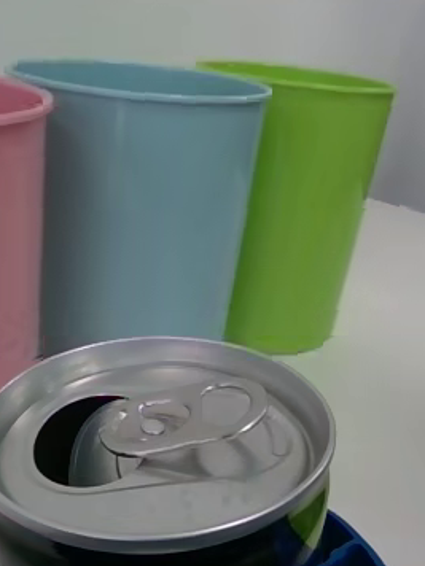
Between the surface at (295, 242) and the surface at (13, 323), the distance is 27.8 cm.
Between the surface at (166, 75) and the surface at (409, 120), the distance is 81.9 cm.
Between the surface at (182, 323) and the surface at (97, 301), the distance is 5.6 cm.
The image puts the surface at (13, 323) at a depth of 27.0 cm.
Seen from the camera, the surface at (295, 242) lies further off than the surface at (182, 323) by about 10.4 cm.
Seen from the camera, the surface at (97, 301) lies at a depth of 37.2 cm.
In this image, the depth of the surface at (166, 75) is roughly 46.3 cm.
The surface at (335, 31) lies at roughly 85.9 cm from the camera.
